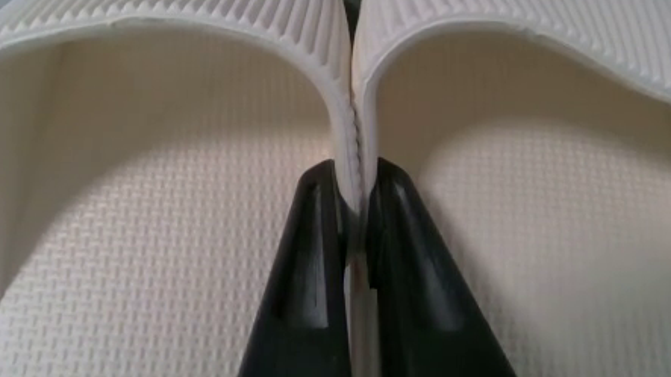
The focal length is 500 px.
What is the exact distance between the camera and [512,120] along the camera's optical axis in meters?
0.205

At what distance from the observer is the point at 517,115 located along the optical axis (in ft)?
0.665

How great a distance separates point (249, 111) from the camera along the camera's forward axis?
21.9 cm

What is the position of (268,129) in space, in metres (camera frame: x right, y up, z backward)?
(-0.030, 0.026, -0.217)

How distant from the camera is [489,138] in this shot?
20.7cm

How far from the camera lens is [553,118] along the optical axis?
0.679 feet

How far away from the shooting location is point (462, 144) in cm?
20.9

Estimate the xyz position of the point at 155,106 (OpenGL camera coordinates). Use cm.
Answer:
(-8.0, 3.6, -21.7)

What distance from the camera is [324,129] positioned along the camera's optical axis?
21.2cm

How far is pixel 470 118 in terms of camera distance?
20.5 centimetres

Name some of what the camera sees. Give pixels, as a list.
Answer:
- white slippers (140, 280)
